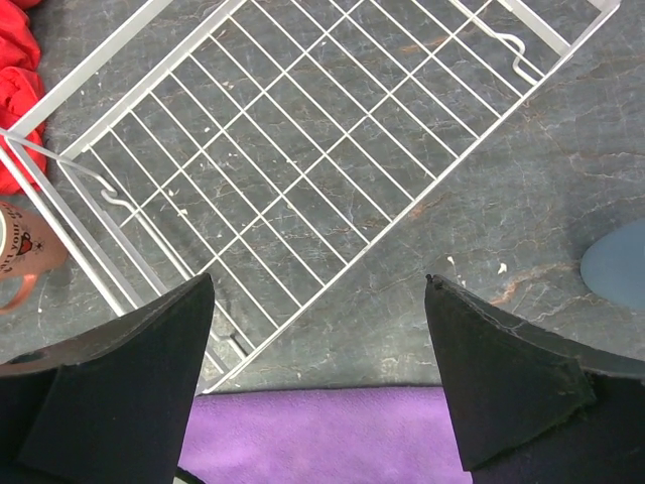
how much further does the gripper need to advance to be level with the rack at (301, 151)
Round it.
24 cm
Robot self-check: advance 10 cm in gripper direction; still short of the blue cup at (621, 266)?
no
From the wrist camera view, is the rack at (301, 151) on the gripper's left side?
yes
